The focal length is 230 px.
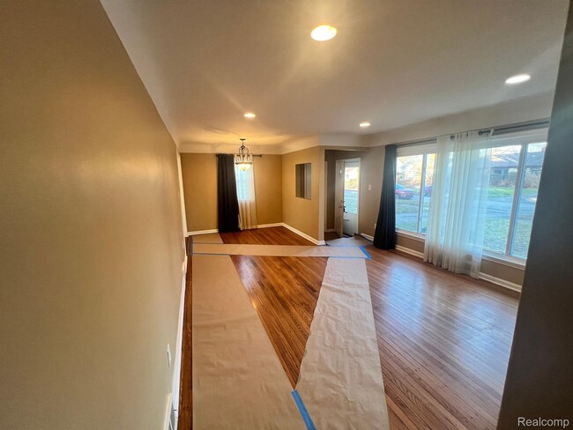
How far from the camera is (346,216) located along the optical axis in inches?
263

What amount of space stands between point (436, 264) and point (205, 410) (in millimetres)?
3937

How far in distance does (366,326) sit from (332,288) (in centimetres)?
85

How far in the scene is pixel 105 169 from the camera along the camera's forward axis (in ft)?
2.53

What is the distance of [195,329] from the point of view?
7.91 ft

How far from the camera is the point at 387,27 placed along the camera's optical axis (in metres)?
1.33

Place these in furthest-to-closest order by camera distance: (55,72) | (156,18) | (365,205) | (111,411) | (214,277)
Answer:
1. (365,205)
2. (214,277)
3. (156,18)
4. (111,411)
5. (55,72)

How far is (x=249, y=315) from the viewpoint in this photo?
2.64m

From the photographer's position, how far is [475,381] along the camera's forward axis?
70.6 inches

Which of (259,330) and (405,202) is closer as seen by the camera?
(259,330)

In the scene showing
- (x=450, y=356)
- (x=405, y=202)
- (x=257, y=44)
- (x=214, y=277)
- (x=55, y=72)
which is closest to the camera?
(x=55, y=72)

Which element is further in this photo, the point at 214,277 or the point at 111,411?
the point at 214,277

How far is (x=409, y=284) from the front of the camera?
3.36 meters

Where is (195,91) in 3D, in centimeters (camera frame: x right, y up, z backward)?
(-87, 118, -221)

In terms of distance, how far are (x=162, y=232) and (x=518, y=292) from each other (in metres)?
4.36

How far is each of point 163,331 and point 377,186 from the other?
4808mm

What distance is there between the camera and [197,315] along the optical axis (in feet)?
8.68

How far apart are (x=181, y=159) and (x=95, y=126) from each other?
18.7 feet

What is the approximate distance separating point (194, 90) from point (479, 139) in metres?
3.78

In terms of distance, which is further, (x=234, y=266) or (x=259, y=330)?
(x=234, y=266)

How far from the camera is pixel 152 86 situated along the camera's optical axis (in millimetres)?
1903

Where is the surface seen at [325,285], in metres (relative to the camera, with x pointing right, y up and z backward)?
(0.57, -1.02, -3.36)

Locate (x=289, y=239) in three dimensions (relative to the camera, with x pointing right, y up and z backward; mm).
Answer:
(77, -607, -5789)
